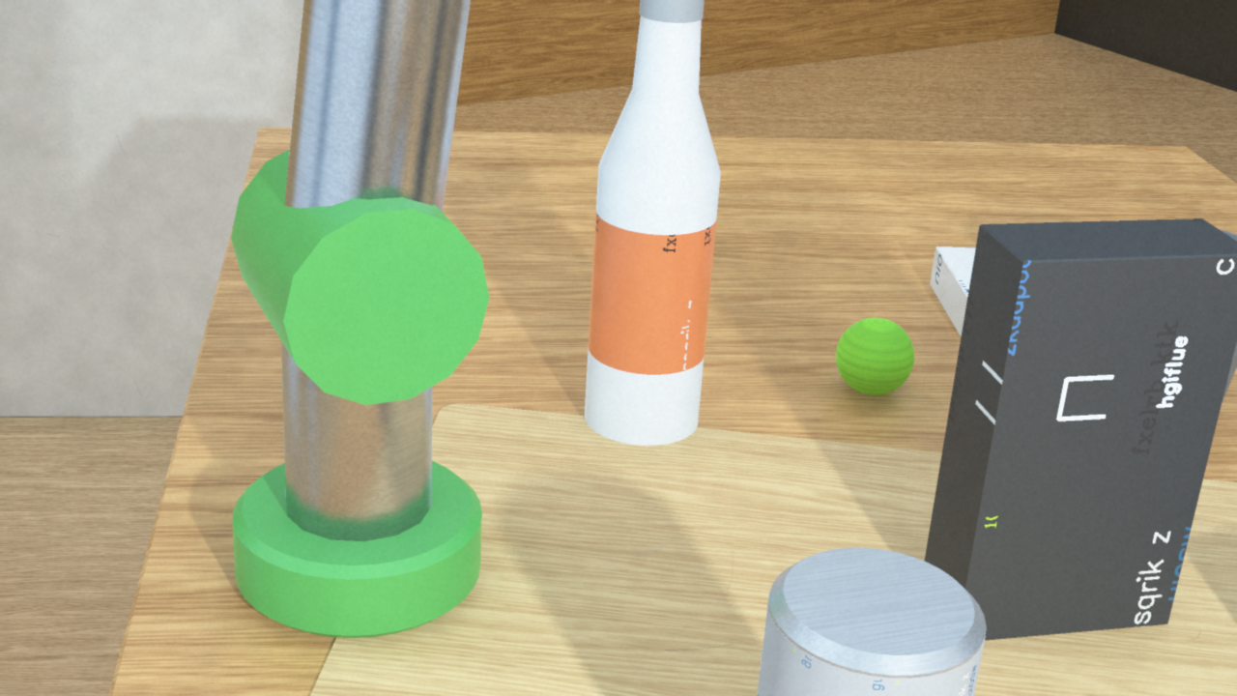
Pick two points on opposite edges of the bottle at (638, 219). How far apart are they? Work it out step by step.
True span: about 5.9 cm
Edge pixels: (595, 217), (716, 225)
Apparent span = sqrt((716 - 595)^2 + (225 - 217)^2) = 121 px
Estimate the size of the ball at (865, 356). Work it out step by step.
True span: about 4.1 cm
Edge pixels: (836, 356), (913, 356)
Apparent span = 913 - 836 = 77 px
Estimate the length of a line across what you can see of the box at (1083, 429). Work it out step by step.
True span: about 17.9 cm
Edge pixels: (1050, 634), (1118, 220)
Apparent span = sqrt((1118 - 1050)^2 + (634 - 220)^2) = 420 px
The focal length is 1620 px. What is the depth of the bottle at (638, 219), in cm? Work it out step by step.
Depth = focal length * true span / apparent span = 1620 * 5.9 / 121 = 79.0 cm
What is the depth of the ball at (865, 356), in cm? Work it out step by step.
Depth = focal length * true span / apparent span = 1620 * 4.1 / 77 = 86.3 cm
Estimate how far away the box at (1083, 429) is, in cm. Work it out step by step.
Depth = focal length * true span / apparent span = 1620 * 17.9 / 420 = 69.0 cm
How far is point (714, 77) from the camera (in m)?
3.999
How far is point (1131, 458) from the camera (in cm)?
66.1
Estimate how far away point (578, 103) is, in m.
3.727
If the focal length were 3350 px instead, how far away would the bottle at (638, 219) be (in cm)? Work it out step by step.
Depth = focal length * true span / apparent span = 3350 * 5.9 / 121 = 163.3 cm
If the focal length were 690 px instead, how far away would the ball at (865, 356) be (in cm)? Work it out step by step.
Depth = focal length * true span / apparent span = 690 * 4.1 / 77 = 36.7 cm
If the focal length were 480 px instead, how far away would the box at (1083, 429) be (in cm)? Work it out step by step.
Depth = focal length * true span / apparent span = 480 * 17.9 / 420 = 20.5 cm
